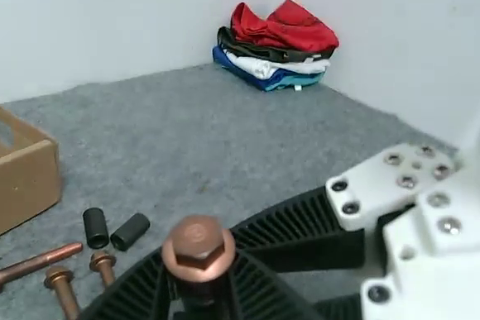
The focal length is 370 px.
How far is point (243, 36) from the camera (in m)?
0.65
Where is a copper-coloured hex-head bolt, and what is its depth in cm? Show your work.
Location: (102, 260)
Edges: (89, 267), (113, 269)
Size in the image = sqrt((113 - 89)^2 + (269 - 267)^2) = 24 px
Physical size: about 1.9 cm
Distance = focal length * physical size / size in the image = 370 * 1.9 / 24 = 29.3 cm
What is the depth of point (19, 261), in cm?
29.4
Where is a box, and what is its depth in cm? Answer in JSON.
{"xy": [8, 160], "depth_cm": 28.0}
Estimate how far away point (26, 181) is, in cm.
30.3
